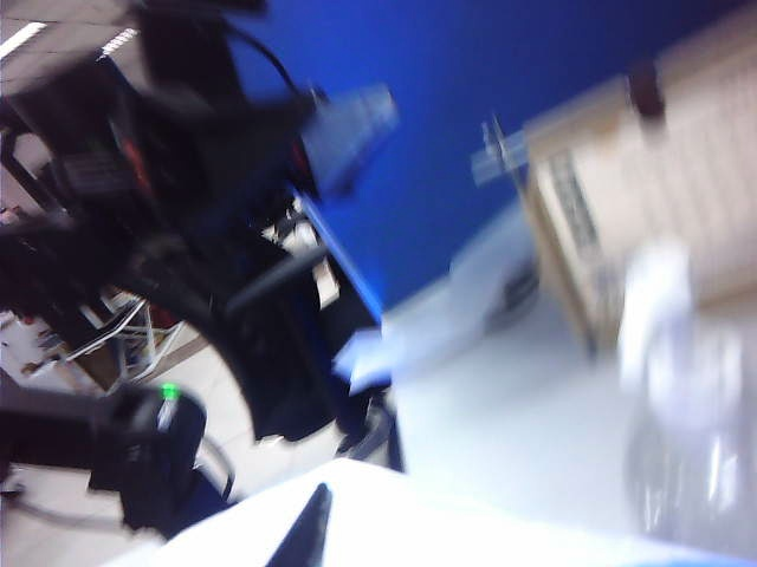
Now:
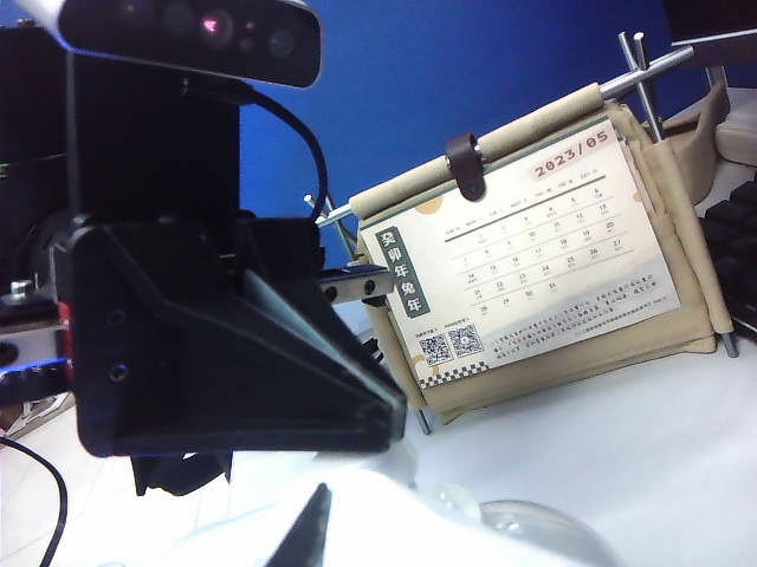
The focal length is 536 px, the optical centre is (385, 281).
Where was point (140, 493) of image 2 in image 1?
[258, 437]
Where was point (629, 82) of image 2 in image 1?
out of view
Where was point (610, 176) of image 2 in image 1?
out of view
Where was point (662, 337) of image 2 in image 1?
out of view
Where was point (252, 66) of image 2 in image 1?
moved
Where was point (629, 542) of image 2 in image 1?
out of view
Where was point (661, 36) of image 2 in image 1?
out of view
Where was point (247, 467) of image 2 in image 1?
[404, 389]
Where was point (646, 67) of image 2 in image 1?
out of view
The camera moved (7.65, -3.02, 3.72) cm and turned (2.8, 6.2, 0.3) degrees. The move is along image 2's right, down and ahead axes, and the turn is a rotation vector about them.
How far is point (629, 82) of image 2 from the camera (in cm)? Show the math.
Same point in image 1: out of view, so can't triangulate
Depth ~ 28.8 cm
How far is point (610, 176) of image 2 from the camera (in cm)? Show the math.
Same point in image 1: out of view, so can't triangulate
Depth ~ 29.3 cm
